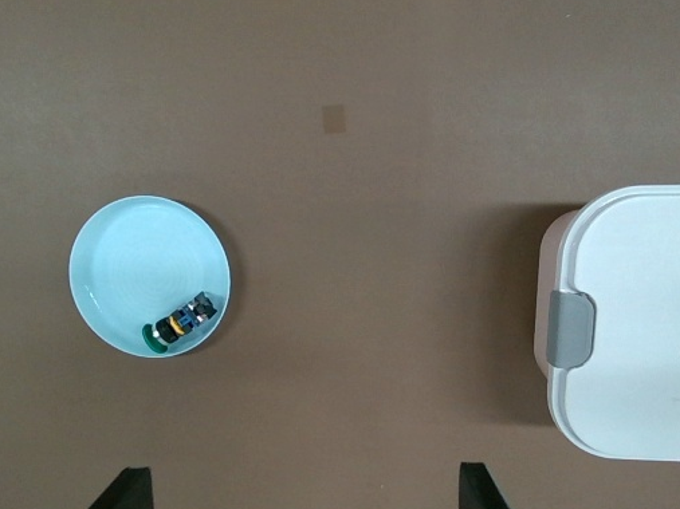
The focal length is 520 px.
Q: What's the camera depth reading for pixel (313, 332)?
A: ~60.0cm.
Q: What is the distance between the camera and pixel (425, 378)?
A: ~59.9cm.
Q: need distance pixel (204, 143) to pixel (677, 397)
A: ~52.5cm.
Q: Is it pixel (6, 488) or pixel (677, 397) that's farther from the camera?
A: Pixel (6, 488).
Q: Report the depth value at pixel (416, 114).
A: ~56.7cm.
